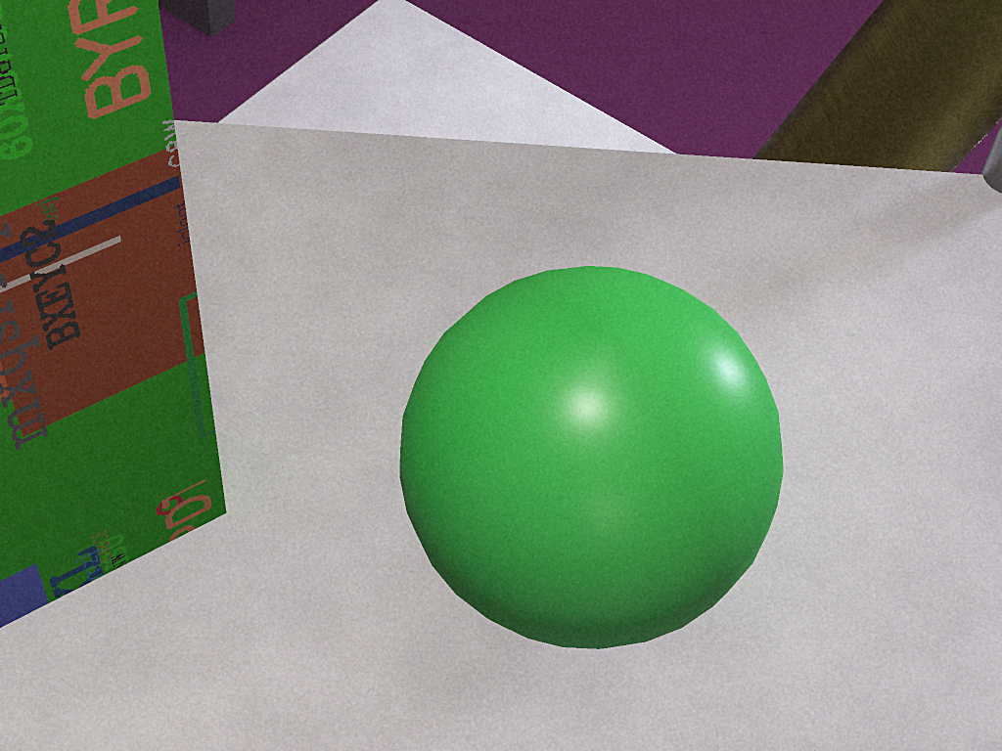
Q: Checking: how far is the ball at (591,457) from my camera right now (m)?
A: Roughly 0.278m.
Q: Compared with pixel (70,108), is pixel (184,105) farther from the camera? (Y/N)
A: Y.
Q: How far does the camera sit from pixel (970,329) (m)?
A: Roughly 0.387m.
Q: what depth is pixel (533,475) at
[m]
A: Roughly 0.280m.
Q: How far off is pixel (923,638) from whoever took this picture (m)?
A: Roughly 0.336m.
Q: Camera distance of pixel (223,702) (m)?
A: Roughly 0.318m.
